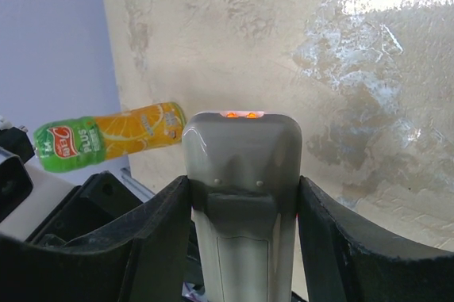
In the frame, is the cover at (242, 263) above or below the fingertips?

below

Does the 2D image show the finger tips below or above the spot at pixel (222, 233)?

above

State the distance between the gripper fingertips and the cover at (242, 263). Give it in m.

approximately 0.037 m

